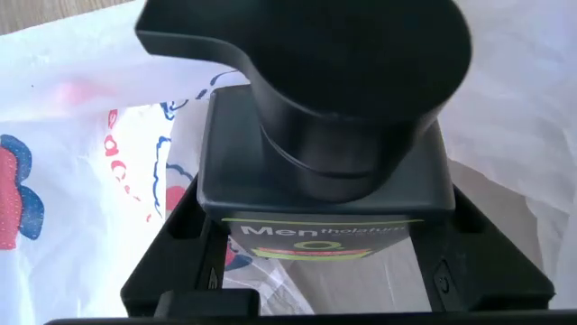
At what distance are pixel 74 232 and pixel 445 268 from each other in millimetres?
235

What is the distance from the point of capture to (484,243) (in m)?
0.08

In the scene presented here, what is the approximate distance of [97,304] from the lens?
20.2 cm

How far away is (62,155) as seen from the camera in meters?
0.22

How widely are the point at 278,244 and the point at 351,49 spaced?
7.6cm

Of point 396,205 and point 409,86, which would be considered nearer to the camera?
point 409,86

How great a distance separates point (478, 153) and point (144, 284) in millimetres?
178

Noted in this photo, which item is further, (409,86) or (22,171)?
(22,171)

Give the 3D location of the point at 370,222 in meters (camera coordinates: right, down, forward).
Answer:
(0.022, 0.016, 0.078)

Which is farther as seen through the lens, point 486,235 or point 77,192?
point 77,192

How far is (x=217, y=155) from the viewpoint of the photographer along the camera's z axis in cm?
7.6

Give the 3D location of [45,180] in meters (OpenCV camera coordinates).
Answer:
(-0.180, 0.015, 0.218)

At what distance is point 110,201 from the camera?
0.693 ft

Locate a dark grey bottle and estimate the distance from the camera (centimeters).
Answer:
[325,171], 5.6 centimeters

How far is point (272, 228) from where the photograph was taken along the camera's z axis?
86mm

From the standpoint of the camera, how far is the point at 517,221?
167 mm

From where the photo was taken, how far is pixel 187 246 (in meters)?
0.08

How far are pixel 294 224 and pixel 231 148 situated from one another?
2.7 cm
